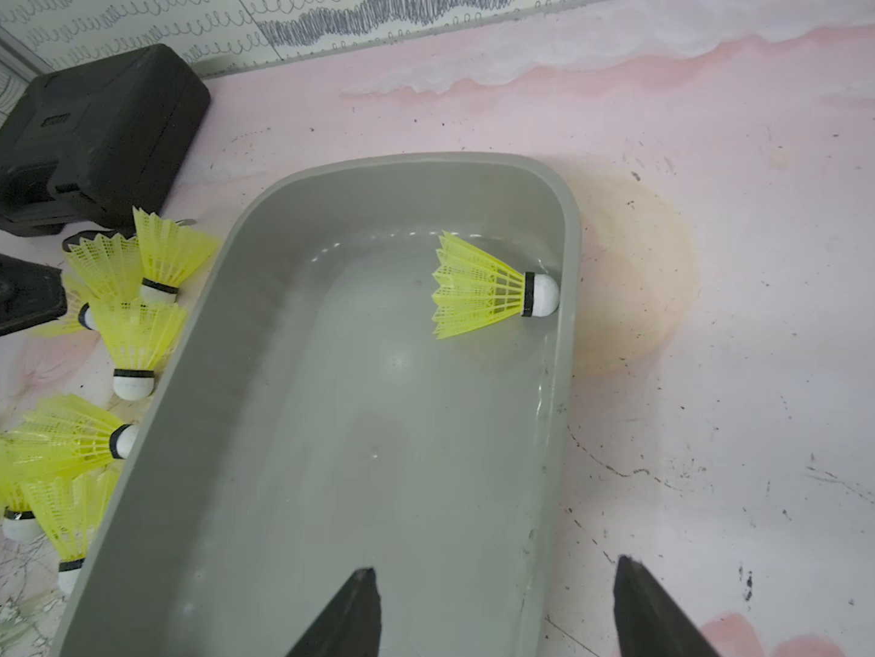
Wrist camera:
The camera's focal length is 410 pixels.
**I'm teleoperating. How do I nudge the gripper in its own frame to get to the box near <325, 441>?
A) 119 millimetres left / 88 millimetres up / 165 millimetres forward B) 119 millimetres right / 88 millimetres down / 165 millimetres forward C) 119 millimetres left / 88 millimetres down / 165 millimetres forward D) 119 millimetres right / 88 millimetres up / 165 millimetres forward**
C) 119 millimetres left / 88 millimetres down / 165 millimetres forward

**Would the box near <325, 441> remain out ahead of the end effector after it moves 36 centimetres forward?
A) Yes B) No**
B) No

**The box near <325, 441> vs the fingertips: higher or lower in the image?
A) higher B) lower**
A) higher

